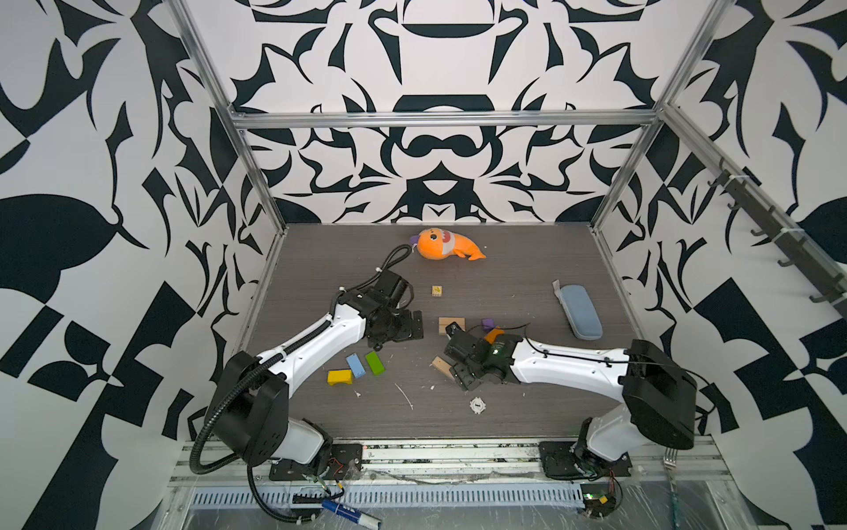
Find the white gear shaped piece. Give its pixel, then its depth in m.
(477, 404), 0.833 m
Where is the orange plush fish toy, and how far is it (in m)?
(431, 244), 1.073 m
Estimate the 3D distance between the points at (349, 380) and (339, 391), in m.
0.037
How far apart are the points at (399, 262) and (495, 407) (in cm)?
43.3
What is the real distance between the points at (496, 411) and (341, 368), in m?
0.414
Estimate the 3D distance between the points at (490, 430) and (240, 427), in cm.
57.2
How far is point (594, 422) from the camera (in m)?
0.654
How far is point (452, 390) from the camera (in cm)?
86.0
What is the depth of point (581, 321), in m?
0.953
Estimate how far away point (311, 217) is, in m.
1.252
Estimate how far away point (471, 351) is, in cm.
65.3
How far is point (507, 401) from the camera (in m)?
0.842
